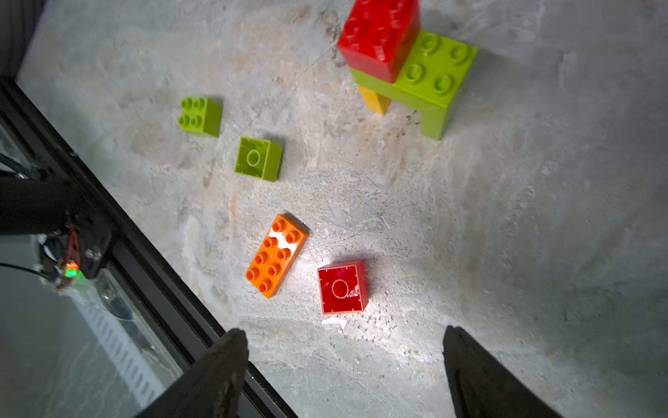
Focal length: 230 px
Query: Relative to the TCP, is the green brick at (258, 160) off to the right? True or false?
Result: false
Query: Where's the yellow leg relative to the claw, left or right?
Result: It's right for the yellow leg.
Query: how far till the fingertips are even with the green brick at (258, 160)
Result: 0.134m forward.
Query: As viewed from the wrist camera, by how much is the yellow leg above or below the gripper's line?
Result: Estimate: 0.075m up.
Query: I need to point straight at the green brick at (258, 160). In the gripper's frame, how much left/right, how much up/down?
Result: The gripper should go 0.072m left and 0.031m up.
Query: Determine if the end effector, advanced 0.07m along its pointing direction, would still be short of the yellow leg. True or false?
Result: true
